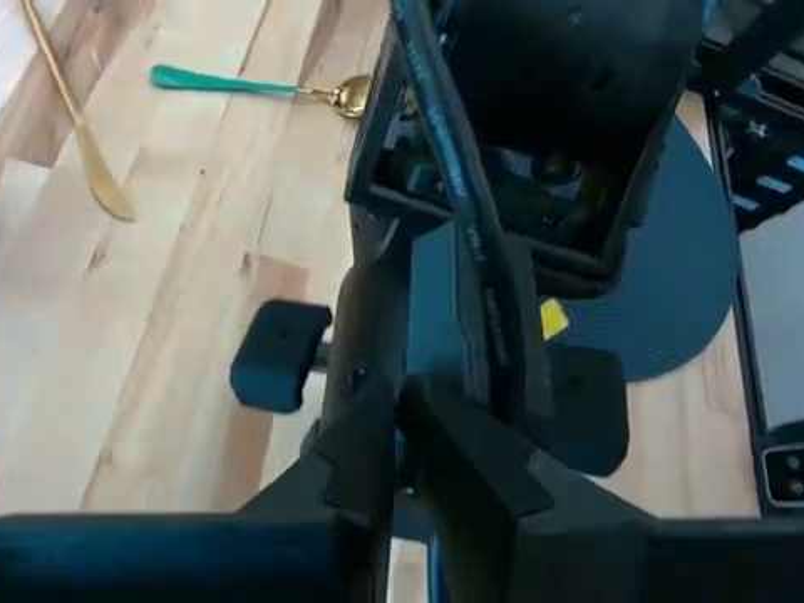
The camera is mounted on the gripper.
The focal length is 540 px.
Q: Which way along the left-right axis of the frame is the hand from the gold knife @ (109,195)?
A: Right
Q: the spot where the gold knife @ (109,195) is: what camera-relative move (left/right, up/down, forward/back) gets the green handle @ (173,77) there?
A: 2.8 cm left; 9.9 cm down; 4.5 cm back
